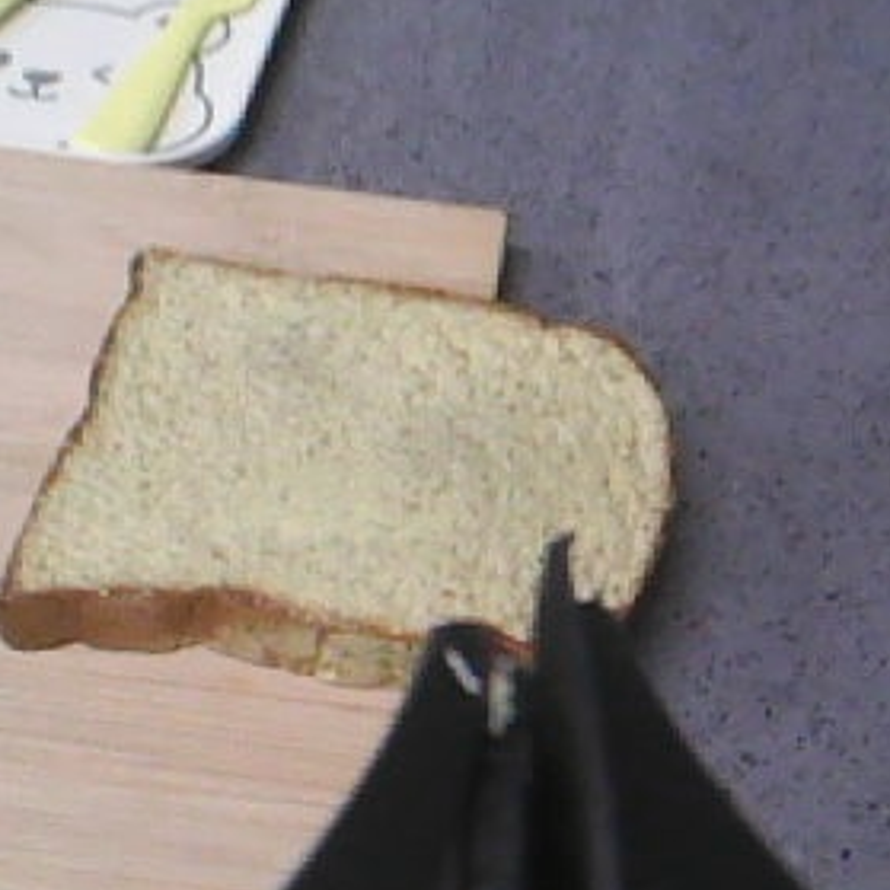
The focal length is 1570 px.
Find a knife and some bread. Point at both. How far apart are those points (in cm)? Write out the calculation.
Knife: at (141, 97), depth ≈ 50.2 cm
Bread: at (304, 473), depth ≈ 36.2 cm
Difference across the image ≈ 12.6 cm
Depth difference = 50.2 − 36.2 = 14.0 cm
Straight-line distance = √(difference across the image² + depth difference²) = √(12.6² + 14.0²) = 18.8 cm
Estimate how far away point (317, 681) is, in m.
0.342
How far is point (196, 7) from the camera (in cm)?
54.8
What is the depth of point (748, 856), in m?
0.081
